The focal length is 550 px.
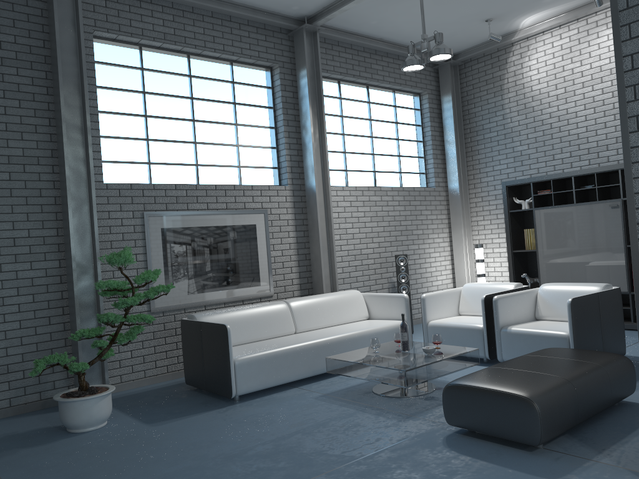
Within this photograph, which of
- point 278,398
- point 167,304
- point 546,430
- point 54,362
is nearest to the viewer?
point 546,430

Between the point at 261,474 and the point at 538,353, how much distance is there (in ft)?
7.08

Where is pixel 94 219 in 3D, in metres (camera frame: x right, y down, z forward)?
(-2.01, -0.18, 4.96)

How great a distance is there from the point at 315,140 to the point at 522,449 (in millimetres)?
4497

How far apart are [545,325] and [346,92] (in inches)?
168

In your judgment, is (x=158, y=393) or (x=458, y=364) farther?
(x=158, y=393)

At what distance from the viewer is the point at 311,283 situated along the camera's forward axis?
686 centimetres

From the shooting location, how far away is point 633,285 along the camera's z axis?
637 cm

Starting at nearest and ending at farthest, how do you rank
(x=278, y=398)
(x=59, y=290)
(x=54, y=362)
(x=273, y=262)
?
(x=54, y=362)
(x=278, y=398)
(x=59, y=290)
(x=273, y=262)

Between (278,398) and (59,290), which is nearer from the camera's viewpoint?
(278,398)

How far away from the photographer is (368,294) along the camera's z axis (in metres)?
6.34

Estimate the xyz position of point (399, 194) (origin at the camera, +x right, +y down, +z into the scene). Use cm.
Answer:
(114, -65, 796)

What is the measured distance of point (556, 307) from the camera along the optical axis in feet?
17.1

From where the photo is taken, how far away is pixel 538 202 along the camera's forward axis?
23.8 feet

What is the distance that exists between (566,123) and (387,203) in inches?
102

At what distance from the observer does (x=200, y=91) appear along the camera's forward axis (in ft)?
20.5

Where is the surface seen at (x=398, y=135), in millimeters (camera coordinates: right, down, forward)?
(1184, -1568, 8302)

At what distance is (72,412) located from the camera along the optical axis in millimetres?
4046

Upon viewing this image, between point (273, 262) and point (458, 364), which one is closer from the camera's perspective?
point (458, 364)

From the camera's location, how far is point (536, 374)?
3.41 metres

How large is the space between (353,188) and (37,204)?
3.88 m

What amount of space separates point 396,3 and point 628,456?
5.31 metres

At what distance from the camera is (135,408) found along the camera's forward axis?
183 inches
